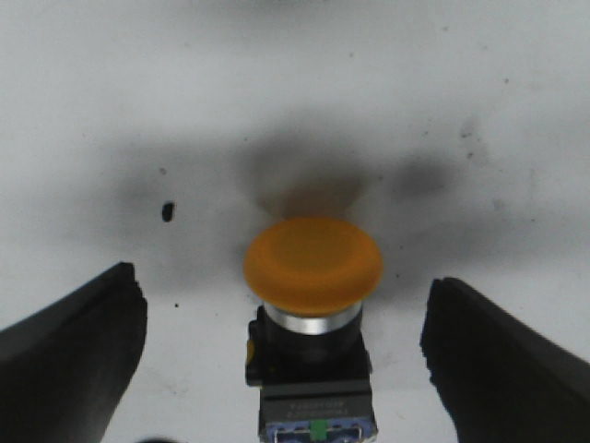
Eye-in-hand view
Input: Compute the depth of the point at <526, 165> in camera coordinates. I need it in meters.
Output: 0.134 m
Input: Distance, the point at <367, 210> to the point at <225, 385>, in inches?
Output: 3.3 in
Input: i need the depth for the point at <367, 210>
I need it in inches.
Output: 5.4 in
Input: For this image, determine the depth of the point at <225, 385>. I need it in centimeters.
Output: 16.4 cm
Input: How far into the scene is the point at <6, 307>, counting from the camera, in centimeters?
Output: 14.6 cm
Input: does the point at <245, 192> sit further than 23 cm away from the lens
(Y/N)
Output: N
